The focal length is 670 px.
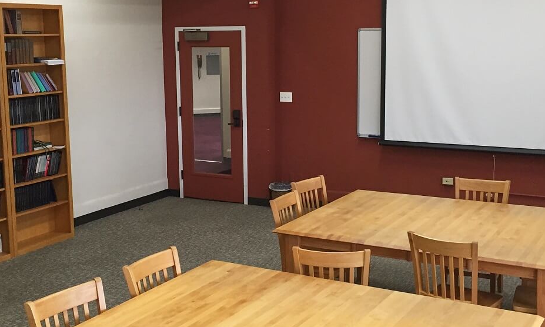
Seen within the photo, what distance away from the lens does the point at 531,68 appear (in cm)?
668

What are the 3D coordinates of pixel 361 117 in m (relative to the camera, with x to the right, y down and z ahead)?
(1.01, -0.52, 7.68)

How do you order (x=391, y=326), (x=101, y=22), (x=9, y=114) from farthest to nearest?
(x=101, y=22) → (x=9, y=114) → (x=391, y=326)

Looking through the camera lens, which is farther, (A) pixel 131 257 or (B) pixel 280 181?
(B) pixel 280 181

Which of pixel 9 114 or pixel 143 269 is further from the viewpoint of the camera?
pixel 9 114

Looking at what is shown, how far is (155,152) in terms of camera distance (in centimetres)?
860

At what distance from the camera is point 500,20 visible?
674cm

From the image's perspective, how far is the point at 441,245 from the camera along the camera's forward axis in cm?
373

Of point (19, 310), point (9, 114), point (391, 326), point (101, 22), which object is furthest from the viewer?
point (101, 22)

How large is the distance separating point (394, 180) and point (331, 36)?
5.82ft

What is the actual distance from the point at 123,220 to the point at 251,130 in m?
1.86

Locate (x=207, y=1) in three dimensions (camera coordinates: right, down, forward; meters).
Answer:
(-0.79, -1.98, 8.14)

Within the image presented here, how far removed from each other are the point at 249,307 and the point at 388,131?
4.62m

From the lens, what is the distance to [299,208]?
4971mm

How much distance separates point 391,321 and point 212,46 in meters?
5.80

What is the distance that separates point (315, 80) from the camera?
7881mm

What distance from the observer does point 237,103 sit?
27.0 ft

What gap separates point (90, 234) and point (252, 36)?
2.92 m

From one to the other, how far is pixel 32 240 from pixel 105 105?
1.79 metres

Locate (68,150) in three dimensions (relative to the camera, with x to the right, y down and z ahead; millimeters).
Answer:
(-2081, -130, 6848)

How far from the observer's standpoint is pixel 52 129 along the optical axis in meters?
6.95

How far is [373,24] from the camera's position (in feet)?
24.4

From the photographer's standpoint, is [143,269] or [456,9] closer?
[143,269]
